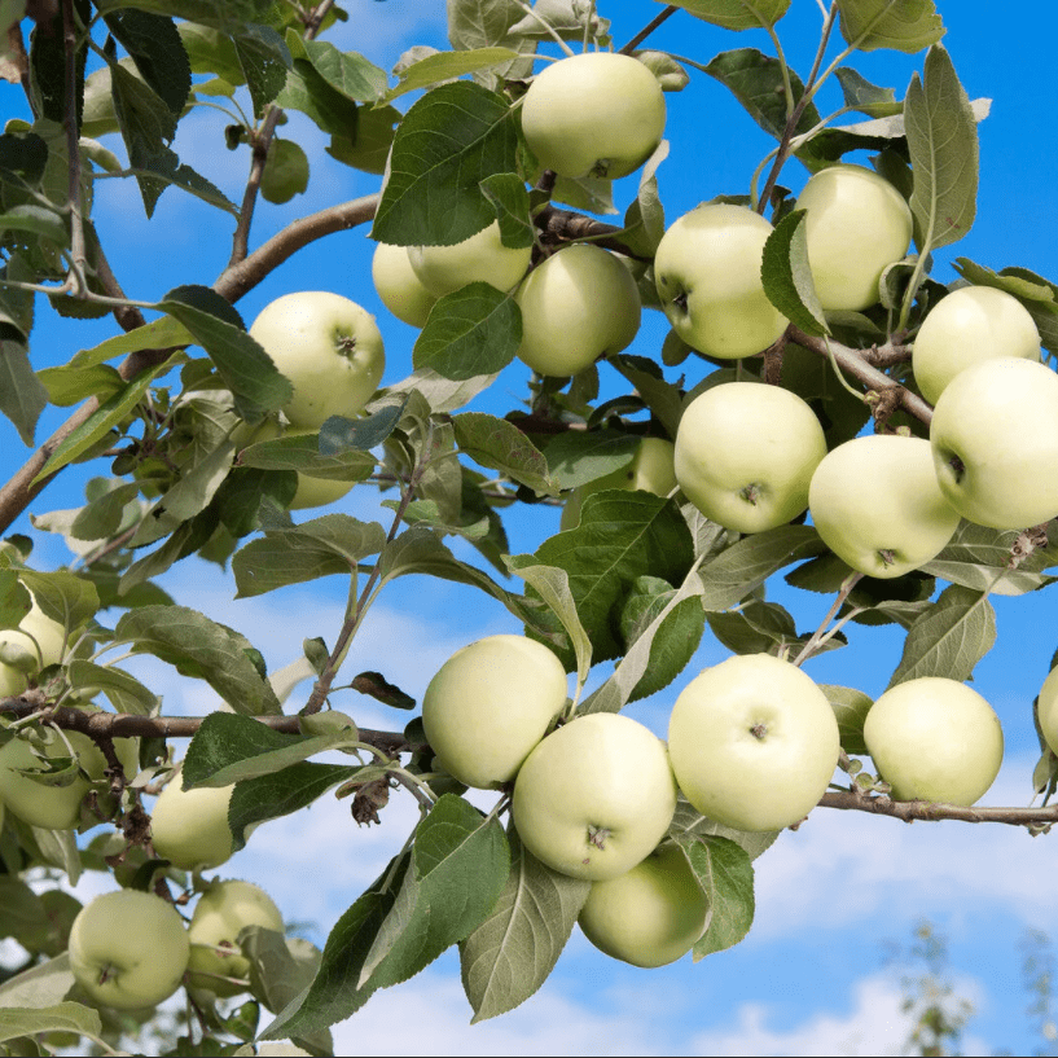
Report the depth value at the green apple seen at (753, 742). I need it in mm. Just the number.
687
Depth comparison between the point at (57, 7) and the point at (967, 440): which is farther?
point at (57, 7)
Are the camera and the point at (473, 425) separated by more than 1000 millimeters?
no
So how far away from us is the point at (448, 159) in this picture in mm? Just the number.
823
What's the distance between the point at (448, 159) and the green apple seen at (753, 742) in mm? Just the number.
313
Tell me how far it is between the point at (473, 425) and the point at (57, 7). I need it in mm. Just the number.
258
